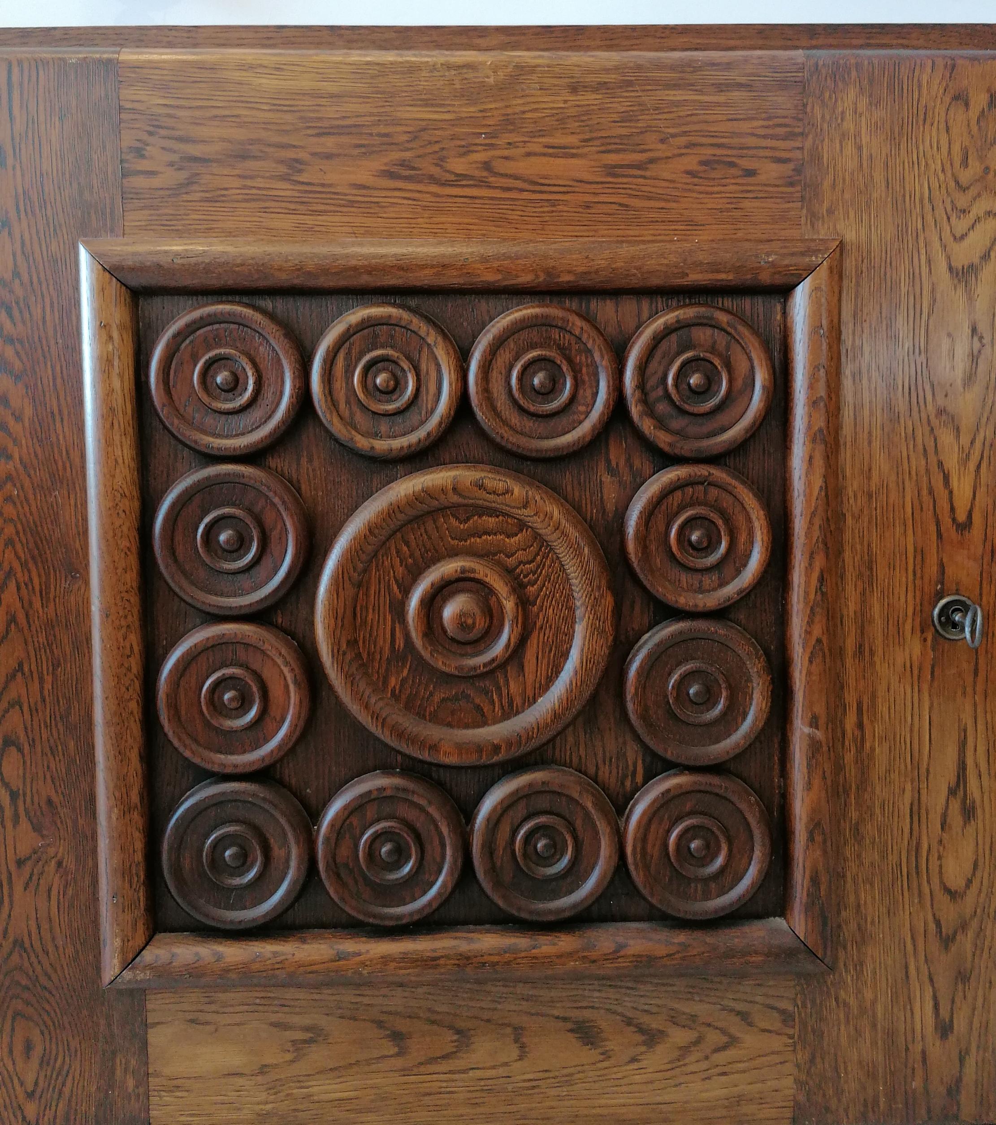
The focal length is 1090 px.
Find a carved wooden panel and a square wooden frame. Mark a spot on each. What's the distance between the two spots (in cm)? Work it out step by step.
Carved wooden panel: pixel (463, 608), depth ≈ 49.8 cm
Square wooden frame: pixel (457, 272), depth ≈ 49.8 cm
Gap in the image plane ≈ 15.3 cm
Depth gap = 49.8 - 49.8 = 0.0 cm
Distance = √(gap in the image plane² + depth gap²) = √(15.3² + 0.0²) = 15.3 cm
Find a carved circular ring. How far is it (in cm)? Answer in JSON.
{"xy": [464, 615], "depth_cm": 49.8}
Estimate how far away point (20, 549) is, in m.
0.504
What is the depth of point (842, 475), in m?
0.512
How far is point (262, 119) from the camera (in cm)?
49.7
